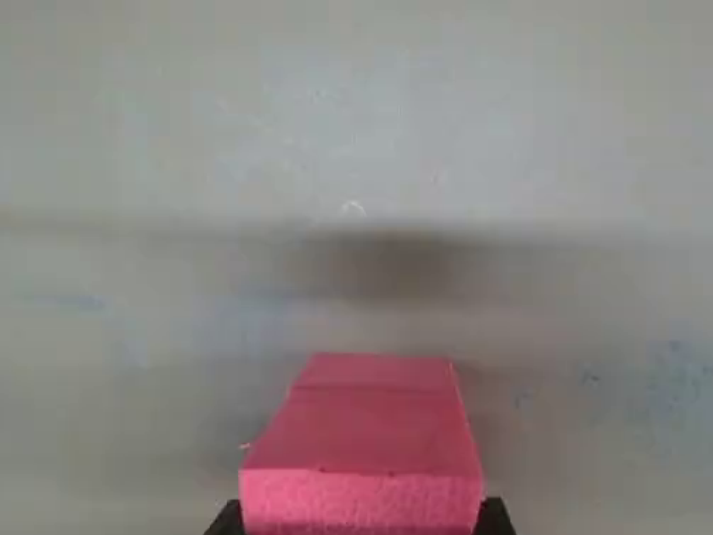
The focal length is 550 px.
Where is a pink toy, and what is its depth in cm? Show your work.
Location: (373, 488)
Edge pixels: (244, 511), (473, 521)
Span in the image = sqrt((473 - 244)^2 + (521 - 511)^2) = 229 px
Real span: about 5.1 cm
Distance = focal length * real span / span in the image = 550 * 5.1 / 229 = 12.2 cm
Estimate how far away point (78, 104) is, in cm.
22.3
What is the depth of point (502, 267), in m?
0.237
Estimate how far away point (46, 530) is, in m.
0.270
